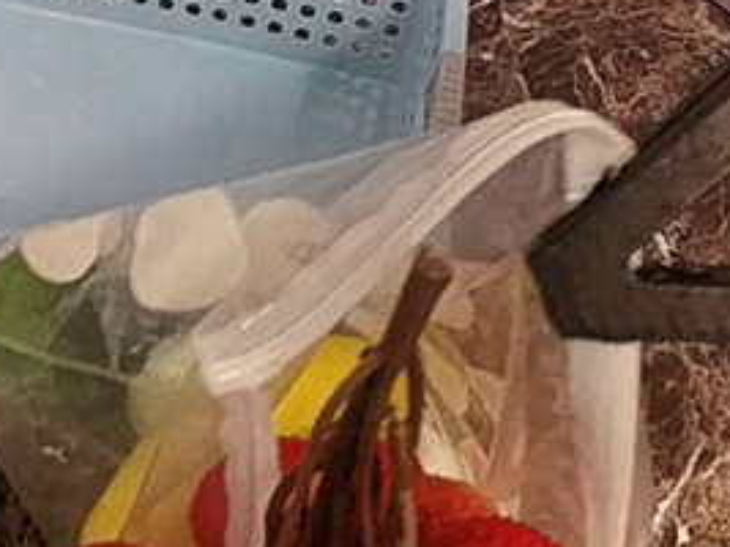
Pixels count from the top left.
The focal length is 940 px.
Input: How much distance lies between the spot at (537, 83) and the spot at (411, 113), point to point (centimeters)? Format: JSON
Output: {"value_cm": 13.3}
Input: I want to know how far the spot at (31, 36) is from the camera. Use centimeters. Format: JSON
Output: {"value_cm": 47.2}
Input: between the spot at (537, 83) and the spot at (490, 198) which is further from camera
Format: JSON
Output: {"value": "spot at (537, 83)"}
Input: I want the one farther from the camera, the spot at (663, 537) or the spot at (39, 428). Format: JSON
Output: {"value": "spot at (663, 537)"}
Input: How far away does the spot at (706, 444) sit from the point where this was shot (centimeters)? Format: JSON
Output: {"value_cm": 41.6}
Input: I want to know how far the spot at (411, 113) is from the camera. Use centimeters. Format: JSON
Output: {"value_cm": 42.9}
